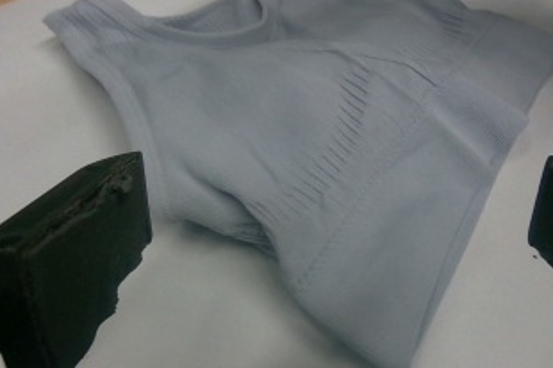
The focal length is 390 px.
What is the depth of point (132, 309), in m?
0.180
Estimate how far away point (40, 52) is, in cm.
29.0
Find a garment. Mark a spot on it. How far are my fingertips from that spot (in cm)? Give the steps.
Where the fingertips would meet: pixel (336, 179), depth ≈ 11.4 cm
Garment: pixel (323, 100), depth ≈ 21.8 cm
Forward = object depth − fingertip depth = 21.8 − 11.4 = 10.4 cm
Right of the fingertips ≈ 0.2 cm
Down from the fingertips ≈ -3.7 cm
Straight-line distance = √(forward² + right² + down²) = √(10.4² + 0.2² + (-3.7)²) = 11.0 cm
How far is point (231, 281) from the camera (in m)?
0.191
